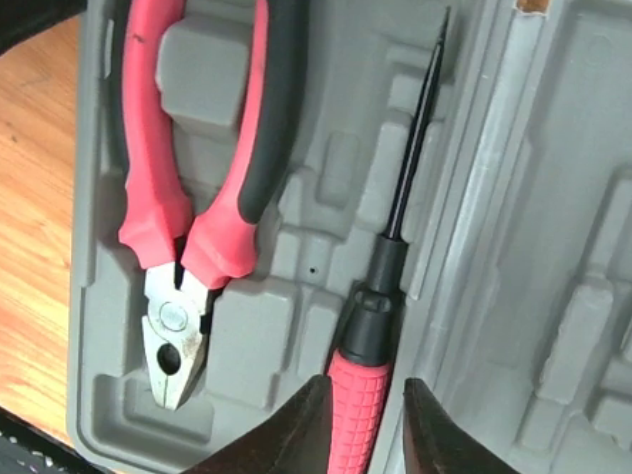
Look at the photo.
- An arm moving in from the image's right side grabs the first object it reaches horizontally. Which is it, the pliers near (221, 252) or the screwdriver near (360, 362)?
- the screwdriver
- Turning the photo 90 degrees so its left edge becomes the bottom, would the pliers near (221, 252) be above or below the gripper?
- below
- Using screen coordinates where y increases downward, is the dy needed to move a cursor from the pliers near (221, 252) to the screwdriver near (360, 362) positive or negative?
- positive
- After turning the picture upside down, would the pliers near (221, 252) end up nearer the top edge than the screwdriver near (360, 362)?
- no
